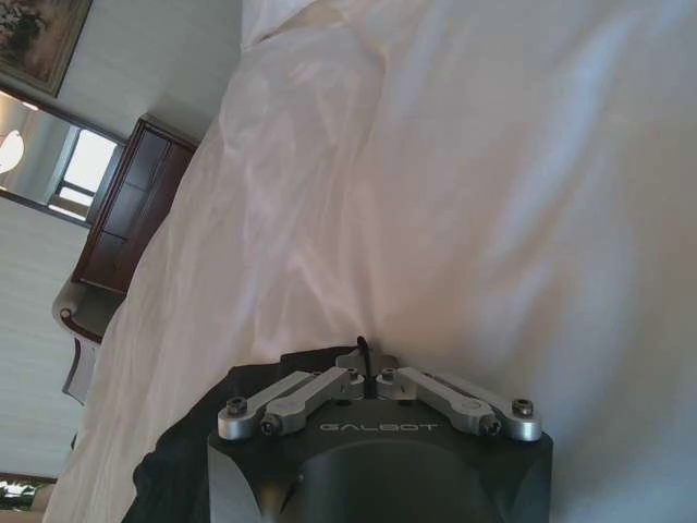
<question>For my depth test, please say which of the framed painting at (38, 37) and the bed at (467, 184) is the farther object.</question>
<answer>the framed painting</answer>
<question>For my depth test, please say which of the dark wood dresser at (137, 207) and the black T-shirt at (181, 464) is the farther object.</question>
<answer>the dark wood dresser</answer>
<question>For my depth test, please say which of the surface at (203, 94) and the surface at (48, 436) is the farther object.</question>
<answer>the surface at (48, 436)</answer>
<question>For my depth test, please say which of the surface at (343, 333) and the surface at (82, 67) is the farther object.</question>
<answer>the surface at (82, 67)</answer>
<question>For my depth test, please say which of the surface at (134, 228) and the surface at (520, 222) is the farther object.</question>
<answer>the surface at (134, 228)</answer>
